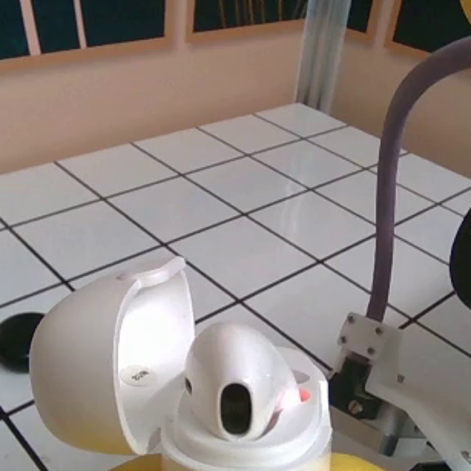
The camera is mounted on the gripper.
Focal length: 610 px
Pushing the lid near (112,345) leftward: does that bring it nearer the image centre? no
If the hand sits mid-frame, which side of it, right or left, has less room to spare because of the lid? left
